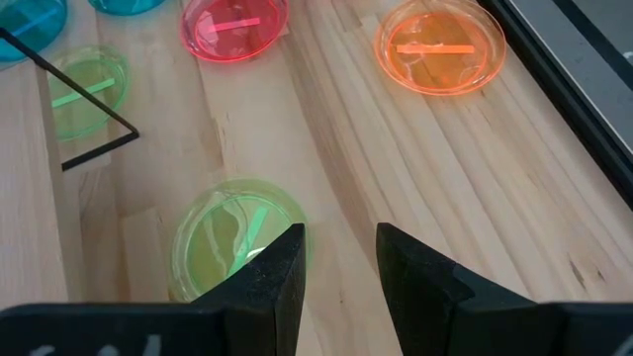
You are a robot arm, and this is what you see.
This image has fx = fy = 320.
depth from camera for point (178,120)
Report lengths in centimetres. Return JSON.
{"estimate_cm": 41.8}

Need depth of point (424,126) from the camera. Report lengths in centimetres. Return JSON.
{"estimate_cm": 37.9}

Can you tell if point (222,25) is closer to the camera than point (208,181)? Return JSON.
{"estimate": false}

Point (228,157) or point (73,254): which one is farther away from the camera? Return JSON.
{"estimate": "point (228,157)"}

Checking: how far is point (417,198) from my camera right now in centimetres? Return JSON.
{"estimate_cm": 35.1}

